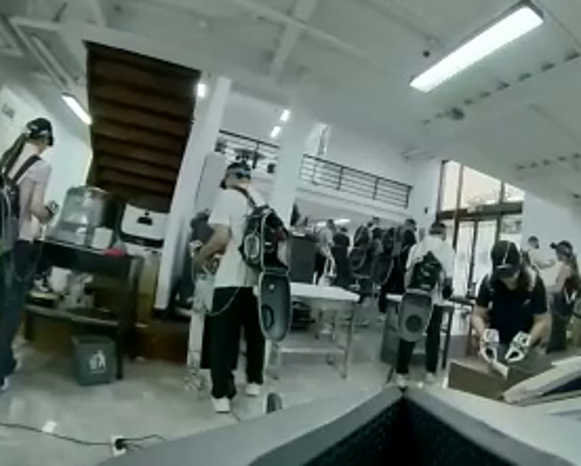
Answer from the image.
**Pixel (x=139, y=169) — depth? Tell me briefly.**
422cm or so.

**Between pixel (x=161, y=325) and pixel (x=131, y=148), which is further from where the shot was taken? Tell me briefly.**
Pixel (x=131, y=148) sits farther back.

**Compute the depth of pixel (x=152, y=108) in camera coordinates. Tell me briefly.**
It's roughly 354cm from the lens.

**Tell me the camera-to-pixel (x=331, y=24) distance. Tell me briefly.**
That's 221cm.

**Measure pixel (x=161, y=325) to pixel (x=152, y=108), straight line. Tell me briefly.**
Estimated: 228cm.

